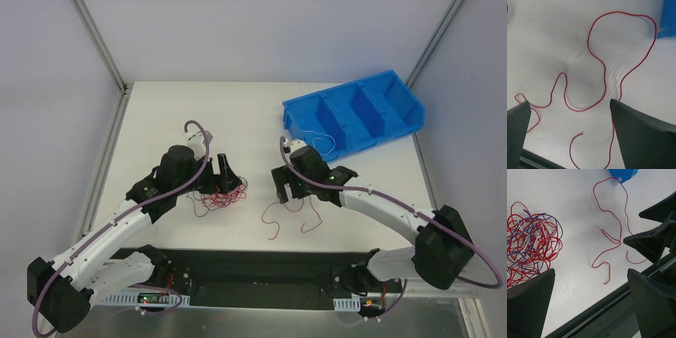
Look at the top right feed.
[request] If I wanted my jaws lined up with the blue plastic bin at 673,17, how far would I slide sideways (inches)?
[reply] Right 4.9 inches
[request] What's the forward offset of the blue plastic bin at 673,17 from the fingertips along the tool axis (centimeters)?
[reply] 8.8 centimeters
